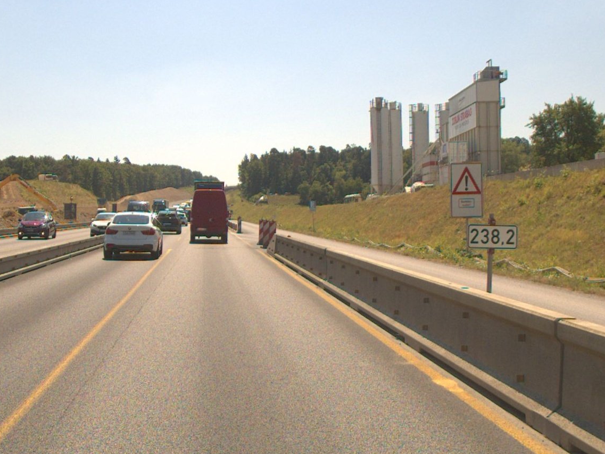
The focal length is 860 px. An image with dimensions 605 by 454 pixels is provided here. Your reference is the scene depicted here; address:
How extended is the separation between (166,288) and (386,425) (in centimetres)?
1120

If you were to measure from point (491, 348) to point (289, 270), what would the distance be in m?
15.2

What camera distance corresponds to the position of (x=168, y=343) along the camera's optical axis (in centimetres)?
1004

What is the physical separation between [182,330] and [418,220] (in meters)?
42.6

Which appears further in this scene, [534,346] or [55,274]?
[55,274]

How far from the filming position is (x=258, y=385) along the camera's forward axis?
25.5ft

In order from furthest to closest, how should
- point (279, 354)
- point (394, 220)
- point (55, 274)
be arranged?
point (394, 220), point (55, 274), point (279, 354)

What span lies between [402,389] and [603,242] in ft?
72.9

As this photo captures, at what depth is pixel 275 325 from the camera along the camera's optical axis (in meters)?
12.2

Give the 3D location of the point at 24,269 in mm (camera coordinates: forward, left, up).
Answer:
(20616, 6817, -992)

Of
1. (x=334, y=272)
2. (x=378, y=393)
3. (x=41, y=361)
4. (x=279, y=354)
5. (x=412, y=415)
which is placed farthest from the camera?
(x=334, y=272)

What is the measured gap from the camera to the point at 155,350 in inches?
374

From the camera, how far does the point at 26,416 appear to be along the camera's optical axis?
20.9 ft

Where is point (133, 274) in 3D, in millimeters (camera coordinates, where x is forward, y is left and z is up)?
(21239, 4213, -1129)

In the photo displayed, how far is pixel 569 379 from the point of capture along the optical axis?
628 cm

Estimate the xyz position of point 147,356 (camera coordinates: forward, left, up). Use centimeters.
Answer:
(900, 164, -131)

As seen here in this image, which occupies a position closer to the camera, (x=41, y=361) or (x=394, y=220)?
(x=41, y=361)

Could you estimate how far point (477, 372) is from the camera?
26.1ft

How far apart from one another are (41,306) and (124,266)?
34.8ft

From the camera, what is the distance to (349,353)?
9.57m

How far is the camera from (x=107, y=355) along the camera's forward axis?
9.17 metres

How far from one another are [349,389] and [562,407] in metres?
1.96

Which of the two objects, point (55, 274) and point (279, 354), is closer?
point (279, 354)
